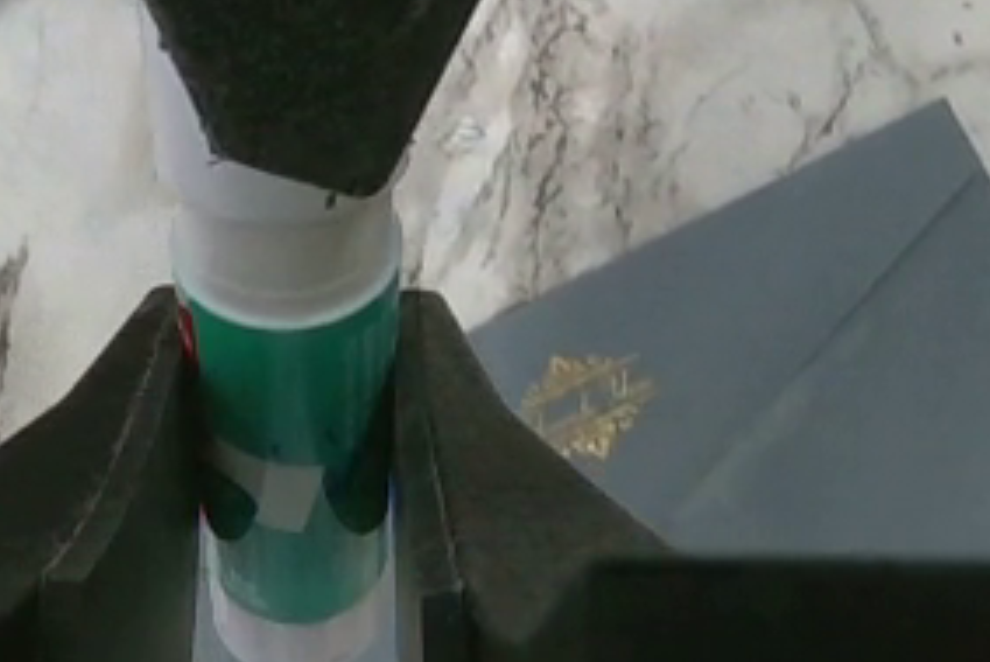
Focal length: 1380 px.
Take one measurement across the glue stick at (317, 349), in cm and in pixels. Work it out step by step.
Actual size ≈ 1.8 cm
Opposite edges: (196, 364), (394, 340)
Size in pixels = sqrt((394 - 196)^2 + (364 - 340)^2) = 199 px
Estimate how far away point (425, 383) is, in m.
0.11
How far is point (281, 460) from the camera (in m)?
0.13
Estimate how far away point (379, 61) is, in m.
0.09
